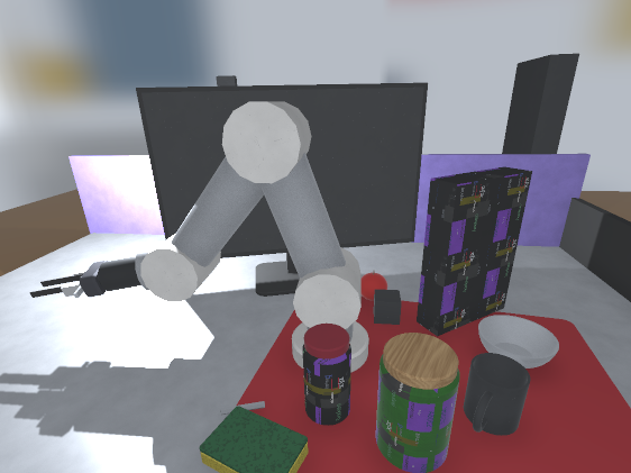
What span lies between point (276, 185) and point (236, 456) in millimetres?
340

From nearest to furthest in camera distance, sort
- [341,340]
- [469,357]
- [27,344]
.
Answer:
1. [341,340]
2. [469,357]
3. [27,344]

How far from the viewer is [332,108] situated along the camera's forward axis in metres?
0.767

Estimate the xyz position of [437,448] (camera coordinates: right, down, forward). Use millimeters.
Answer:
(139, 242, 395)

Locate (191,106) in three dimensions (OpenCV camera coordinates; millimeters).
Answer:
(-251, -263, 723)

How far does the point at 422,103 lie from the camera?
31.30 inches

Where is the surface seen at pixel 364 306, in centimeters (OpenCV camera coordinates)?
(10.6, 15.1, 76.0)

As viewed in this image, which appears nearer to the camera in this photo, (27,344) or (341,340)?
(341,340)

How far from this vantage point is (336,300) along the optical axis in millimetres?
521

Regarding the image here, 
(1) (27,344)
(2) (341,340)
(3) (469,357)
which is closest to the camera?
(2) (341,340)

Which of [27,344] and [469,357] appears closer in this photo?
[469,357]

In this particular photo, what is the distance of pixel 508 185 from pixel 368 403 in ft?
1.424

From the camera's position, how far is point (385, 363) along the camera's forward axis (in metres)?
0.394

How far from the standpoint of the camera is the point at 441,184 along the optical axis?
580mm

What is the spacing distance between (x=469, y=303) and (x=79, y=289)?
712mm

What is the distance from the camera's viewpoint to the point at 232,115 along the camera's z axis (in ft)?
1.459

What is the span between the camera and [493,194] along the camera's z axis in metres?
0.604

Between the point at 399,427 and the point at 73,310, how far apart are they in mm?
735

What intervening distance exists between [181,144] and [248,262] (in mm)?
373

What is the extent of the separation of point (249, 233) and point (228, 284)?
0.473 feet

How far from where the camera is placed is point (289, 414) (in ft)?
1.629

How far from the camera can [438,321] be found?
644 millimetres
